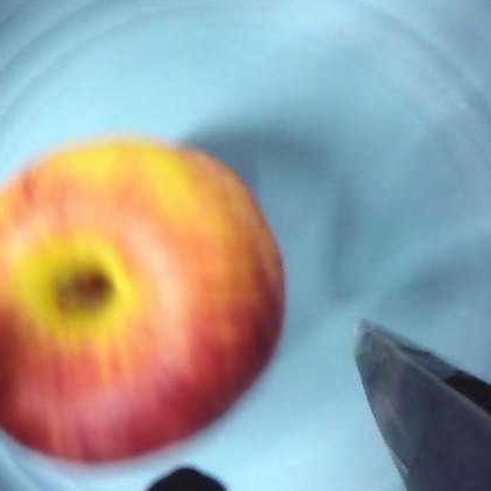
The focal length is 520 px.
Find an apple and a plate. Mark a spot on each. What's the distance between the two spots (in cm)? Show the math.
Apple: pixel (112, 317), depth ≈ 9.0 cm
Plate: pixel (378, 132), depth ≈ 14.4 cm
Gap across the image ≈ 7.9 cm
Depth gap = 14.4 - 9.0 = 5.4 cm
Total distance = √(gap across the image² + depth gap²) = √(7.9² + 5.4²) = 9.6 cm
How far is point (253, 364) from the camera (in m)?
0.092
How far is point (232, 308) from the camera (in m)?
0.089
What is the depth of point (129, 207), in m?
0.088
